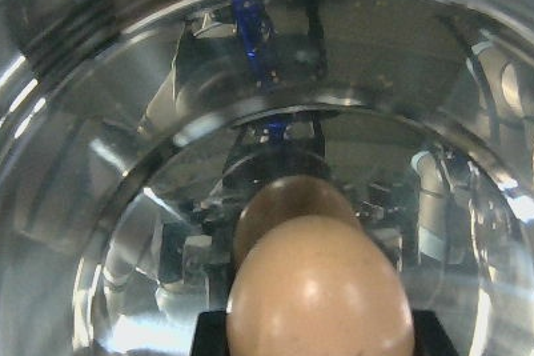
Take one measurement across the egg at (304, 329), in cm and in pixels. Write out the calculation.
Real span ≈ 4.1 cm
Edges: (227, 329), (412, 329)
Span in the image = 412 - 227 = 185 px
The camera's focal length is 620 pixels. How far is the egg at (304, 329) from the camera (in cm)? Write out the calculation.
Depth = focal length · real span / span in the image = 620 · 4.1 / 185 = 13.7 cm
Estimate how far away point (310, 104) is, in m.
0.178
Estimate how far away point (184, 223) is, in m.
0.180
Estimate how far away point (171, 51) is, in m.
0.163
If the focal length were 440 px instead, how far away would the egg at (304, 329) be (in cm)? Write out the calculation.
Depth = focal length · real span / span in the image = 440 · 4.1 / 185 = 9.8 cm
